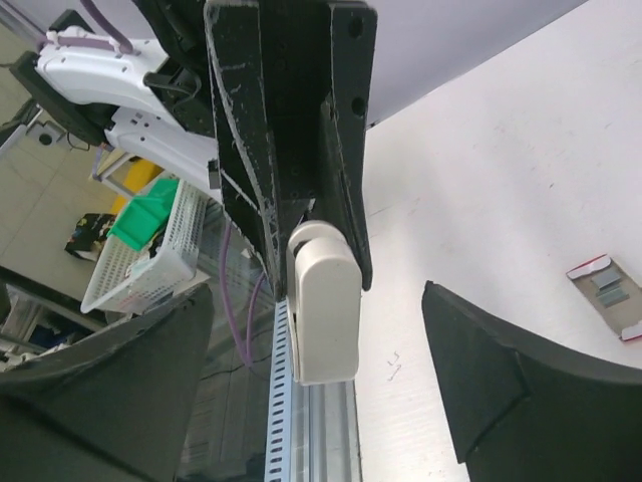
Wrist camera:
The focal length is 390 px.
Say the depth of the white basket seen at [140, 251]. Answer in centimetres. A rough figure will do. Answer in a sentence.
=> Seen from the camera, the white basket seen at [140, 251] lies at a depth of 89 centimeters.
Say the depth of the stapler seen at [323, 302]. Answer in centimetres. A rough figure will do. Answer in a sentence.
=> Seen from the camera, the stapler seen at [323, 302] lies at a depth of 14 centimeters.
Say the depth of the slotted metal rail seen at [287, 421]. Answer in centimetres. A rough figure will do. Answer in a sentence.
=> Seen from the camera, the slotted metal rail seen at [287, 421] lies at a depth of 47 centimeters.
Say the depth of the small open red-and-white box seen at [607, 293]. Answer in centimetres. A rough figure will do. Answer in a sentence.
=> Seen from the camera, the small open red-and-white box seen at [607, 293] lies at a depth of 34 centimeters.
Say the depth of the spot at pixel [393, 167]. Answer in centimetres. A rough figure will do. Answer in a sentence.
=> Seen from the camera, the spot at pixel [393, 167] lies at a depth of 60 centimeters.
Say the depth of the spot at pixel [109, 260]. Answer in centimetres. A rough figure will do. Answer in a sentence.
=> Seen from the camera, the spot at pixel [109, 260] lies at a depth of 87 centimeters.
What's the camera depth reading for the spot at pixel [98, 267] (centimetres)? A rough figure will do. Answer in a sentence.
=> By my estimate, the spot at pixel [98, 267] is 85 centimeters from the camera.
